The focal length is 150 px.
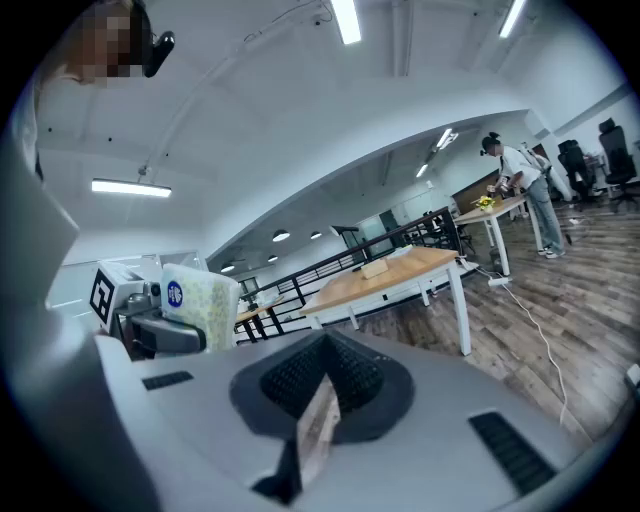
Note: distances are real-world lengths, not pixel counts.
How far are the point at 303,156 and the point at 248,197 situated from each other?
125.7 cm

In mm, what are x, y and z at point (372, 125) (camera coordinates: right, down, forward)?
(731, -1978, 1818)

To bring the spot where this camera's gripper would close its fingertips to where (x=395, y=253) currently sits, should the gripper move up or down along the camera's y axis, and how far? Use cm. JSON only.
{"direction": "up", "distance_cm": 7.5}

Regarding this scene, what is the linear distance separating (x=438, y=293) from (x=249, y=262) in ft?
22.509

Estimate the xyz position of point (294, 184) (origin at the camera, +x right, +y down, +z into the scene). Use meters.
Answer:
(-0.473, -1.134, 2.251)

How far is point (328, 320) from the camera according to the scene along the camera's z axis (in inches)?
94.08

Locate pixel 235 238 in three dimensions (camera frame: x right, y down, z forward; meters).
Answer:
(-1.813, -0.353, 2.823)

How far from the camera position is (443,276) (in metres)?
1.836

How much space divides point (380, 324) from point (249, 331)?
66.34 inches

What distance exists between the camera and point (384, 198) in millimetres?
6639

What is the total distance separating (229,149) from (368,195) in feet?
19.817

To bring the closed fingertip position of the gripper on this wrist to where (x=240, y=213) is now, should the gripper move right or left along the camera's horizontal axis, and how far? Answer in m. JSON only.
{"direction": "left", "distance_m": 1.604}

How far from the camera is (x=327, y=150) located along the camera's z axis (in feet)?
6.743

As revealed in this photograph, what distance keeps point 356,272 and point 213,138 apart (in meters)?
3.306

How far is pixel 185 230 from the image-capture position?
2.765 meters

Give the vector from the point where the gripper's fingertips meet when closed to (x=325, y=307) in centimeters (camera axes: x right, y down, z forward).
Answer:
(1.5, 26.8, 80.3)

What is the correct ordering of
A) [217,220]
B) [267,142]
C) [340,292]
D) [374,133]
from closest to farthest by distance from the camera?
1. [340,292]
2. [374,133]
3. [267,142]
4. [217,220]

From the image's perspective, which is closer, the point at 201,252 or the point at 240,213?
the point at 240,213

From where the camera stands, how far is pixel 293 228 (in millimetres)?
6888

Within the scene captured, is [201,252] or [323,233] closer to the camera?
[201,252]

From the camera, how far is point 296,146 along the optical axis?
219.3 centimetres

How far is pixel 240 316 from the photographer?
184.2cm

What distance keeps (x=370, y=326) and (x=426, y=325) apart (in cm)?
68.9

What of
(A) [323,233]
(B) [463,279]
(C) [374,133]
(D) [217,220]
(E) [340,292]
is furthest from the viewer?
(A) [323,233]

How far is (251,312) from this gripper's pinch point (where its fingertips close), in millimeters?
2103

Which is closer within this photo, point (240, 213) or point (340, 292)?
point (340, 292)

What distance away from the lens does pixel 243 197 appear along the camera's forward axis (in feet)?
8.522
